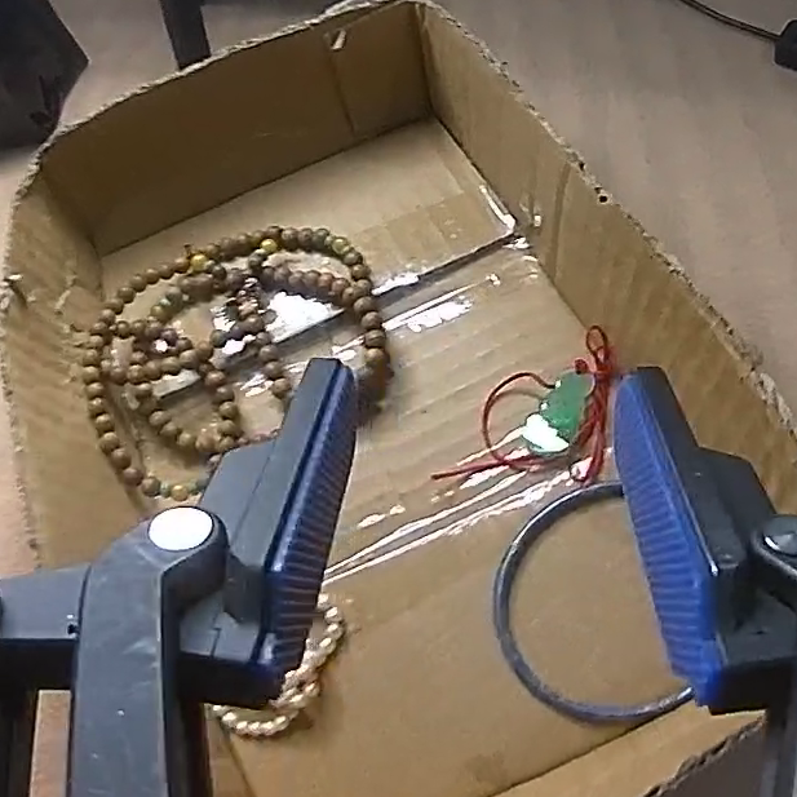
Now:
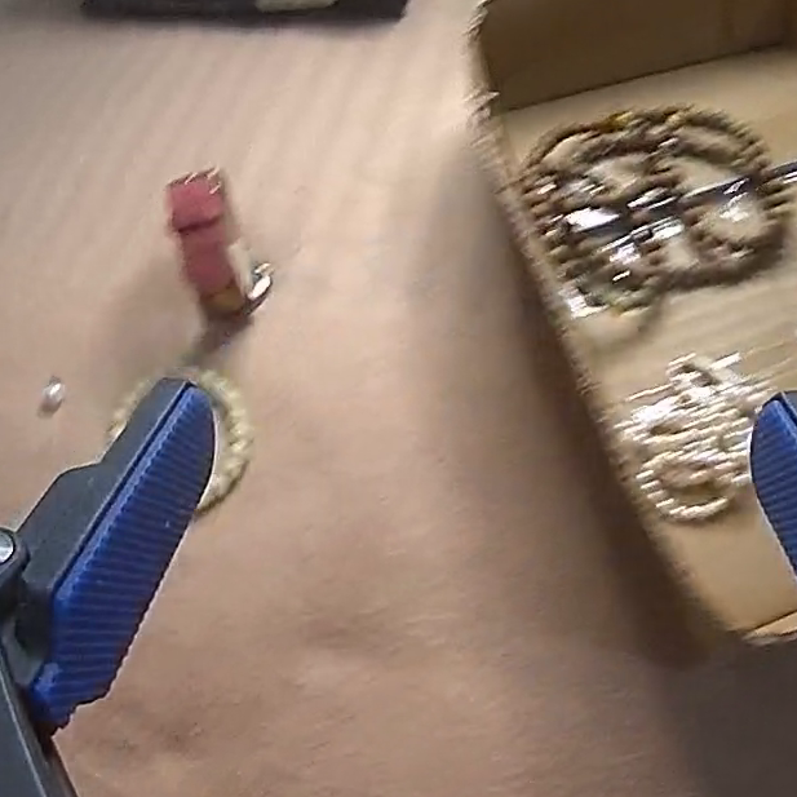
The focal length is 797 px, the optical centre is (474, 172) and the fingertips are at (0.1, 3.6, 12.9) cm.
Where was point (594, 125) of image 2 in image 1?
[179, 267]
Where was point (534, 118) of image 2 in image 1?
[131, 260]
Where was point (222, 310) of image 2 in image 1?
out of view
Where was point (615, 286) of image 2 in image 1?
[187, 465]
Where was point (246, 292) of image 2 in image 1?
out of view
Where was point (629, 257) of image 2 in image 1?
[204, 428]
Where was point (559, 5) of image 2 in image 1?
[126, 134]
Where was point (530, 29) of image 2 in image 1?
[103, 165]
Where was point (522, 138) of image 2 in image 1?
[111, 289]
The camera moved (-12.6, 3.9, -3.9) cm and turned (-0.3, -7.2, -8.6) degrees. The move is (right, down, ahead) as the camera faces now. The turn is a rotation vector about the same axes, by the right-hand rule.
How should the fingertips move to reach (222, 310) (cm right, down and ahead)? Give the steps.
In image 1: out of view, so can't triangulate
Depth ~ 29.7 cm
Right of the camera ~ -9.8 cm
Down from the camera ~ 5.4 cm
From the fingertips = (right, down, depth) - fingertips = (-9.8, 5.4, 29.7) - (0.1, 3.6, 12.9) = (-9.9, 1.8, 16.8) cm
Between the fingers? no
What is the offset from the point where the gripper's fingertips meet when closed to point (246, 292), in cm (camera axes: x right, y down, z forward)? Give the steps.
In image 1: out of view, so can't triangulate
Depth ~ 29.8 cm
Right of the camera ~ -8.9 cm
Down from the camera ~ 4.7 cm
From the fingertips = (right, down, depth) - fingertips = (-8.9, 4.7, 29.8) - (0.1, 3.6, 12.9) = (-9.0, 1.1, 16.9) cm
Between the fingers? no
